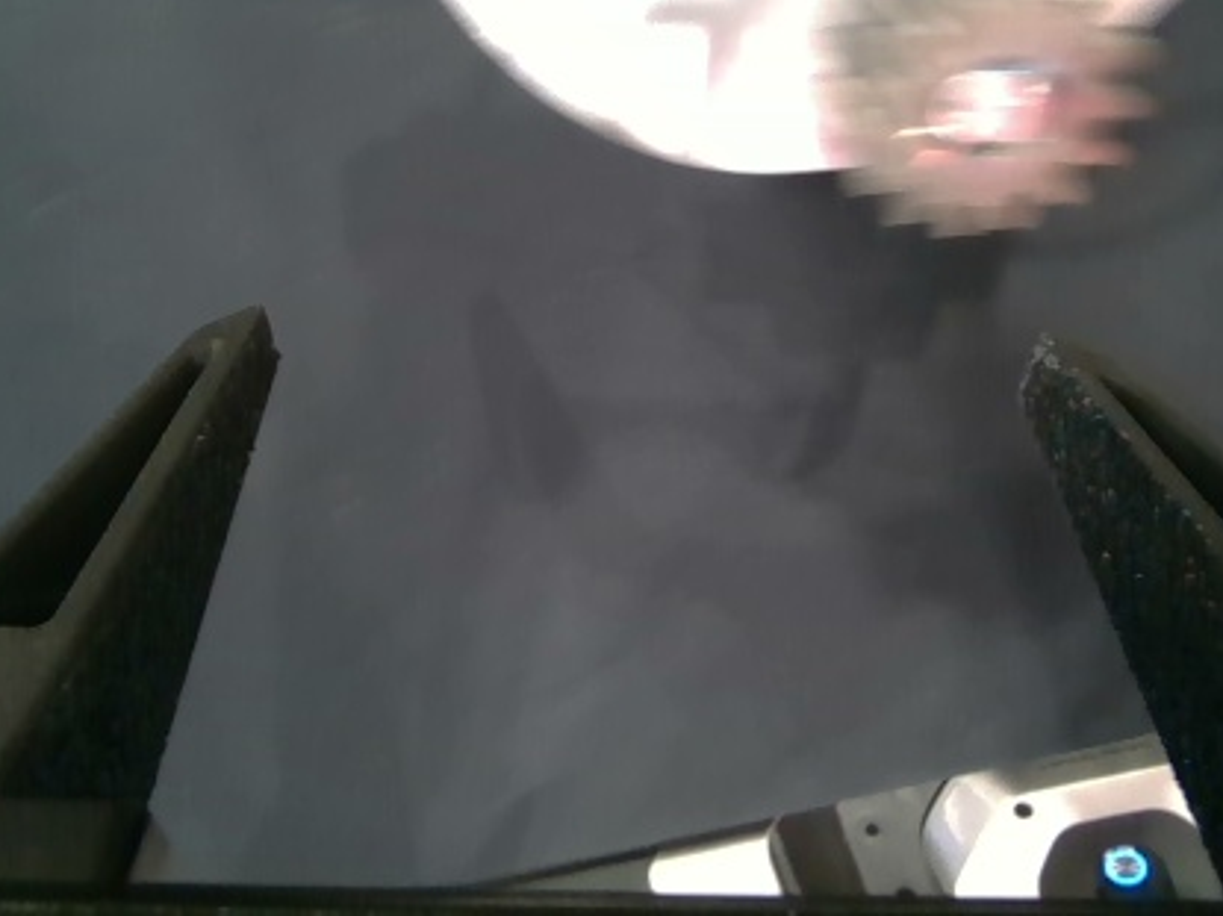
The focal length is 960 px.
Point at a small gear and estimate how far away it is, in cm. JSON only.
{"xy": [979, 89], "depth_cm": 14.2}
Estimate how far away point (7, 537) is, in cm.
8.2
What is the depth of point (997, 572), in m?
0.243
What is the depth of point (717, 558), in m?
0.245
